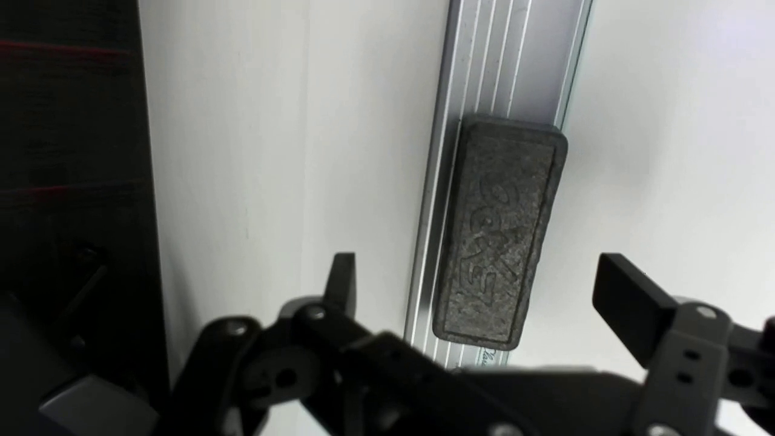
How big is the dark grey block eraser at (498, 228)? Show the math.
True size ≈ 12.2 cm
Endpoints: (478, 345), (517, 122)
Size in the image = sqrt((517 - 478)^2 + (345 - 122)^2) = 226 px
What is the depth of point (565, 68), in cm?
23.0
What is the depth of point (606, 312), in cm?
15.1
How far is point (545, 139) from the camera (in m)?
0.212
